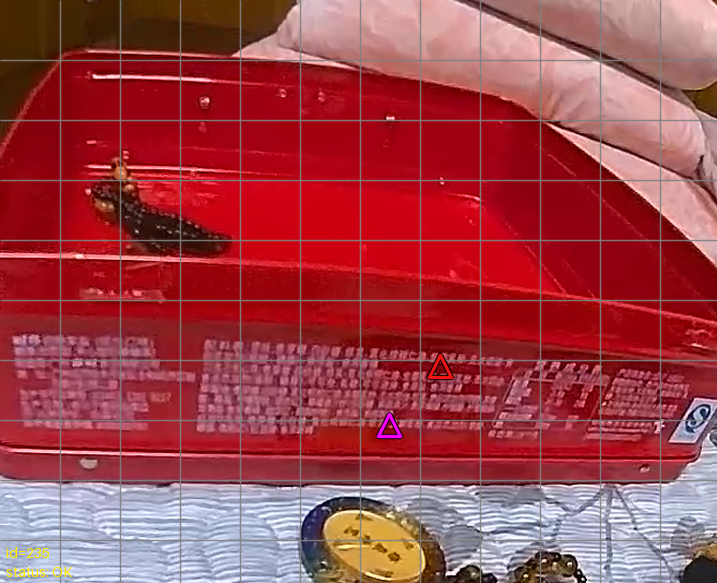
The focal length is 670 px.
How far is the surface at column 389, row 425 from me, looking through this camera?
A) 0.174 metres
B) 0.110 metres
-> A)
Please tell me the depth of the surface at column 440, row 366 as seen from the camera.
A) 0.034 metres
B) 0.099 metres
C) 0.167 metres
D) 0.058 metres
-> C)
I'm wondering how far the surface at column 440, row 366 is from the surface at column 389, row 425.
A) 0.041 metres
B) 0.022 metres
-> B)
